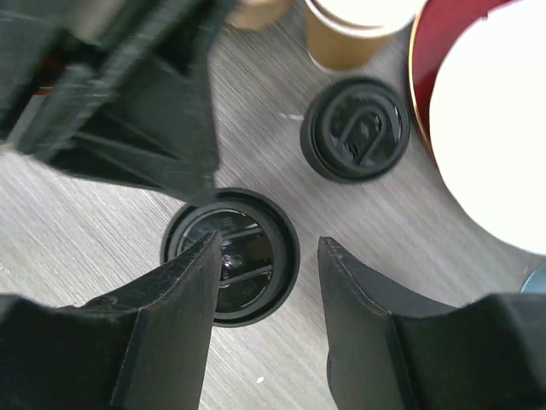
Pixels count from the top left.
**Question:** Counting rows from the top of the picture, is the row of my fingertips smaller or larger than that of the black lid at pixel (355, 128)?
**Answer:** larger

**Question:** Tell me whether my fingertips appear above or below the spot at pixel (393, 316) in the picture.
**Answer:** above

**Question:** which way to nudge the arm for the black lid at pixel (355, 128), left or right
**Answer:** right

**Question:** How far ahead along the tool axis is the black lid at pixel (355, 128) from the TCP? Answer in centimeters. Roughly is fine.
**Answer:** ~14 centimeters

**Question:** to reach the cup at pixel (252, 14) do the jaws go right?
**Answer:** no

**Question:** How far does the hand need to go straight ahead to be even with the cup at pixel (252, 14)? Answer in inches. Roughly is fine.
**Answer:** ~8 inches

